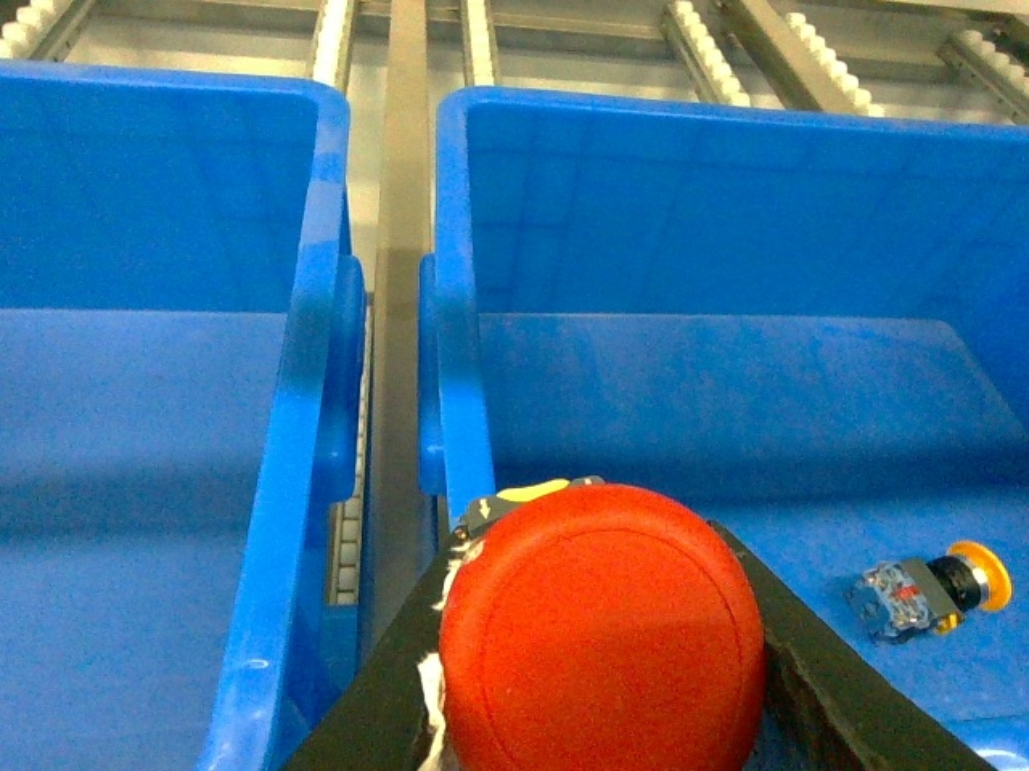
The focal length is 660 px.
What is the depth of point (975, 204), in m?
0.418
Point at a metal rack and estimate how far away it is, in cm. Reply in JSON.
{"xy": [944, 60], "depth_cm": 96.0}
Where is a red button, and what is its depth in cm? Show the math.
Pixel: (602, 641)
Endpoints: (442, 628), (761, 628)
Span in the image = 761 - 442 = 319 px
Real span: about 3.4 cm
Depth = focal length * real span / span in the image = 660 * 3.4 / 319 = 7.0 cm
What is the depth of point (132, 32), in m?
0.779
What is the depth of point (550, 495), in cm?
7.5
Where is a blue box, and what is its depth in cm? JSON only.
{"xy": [184, 288], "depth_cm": 39.7}
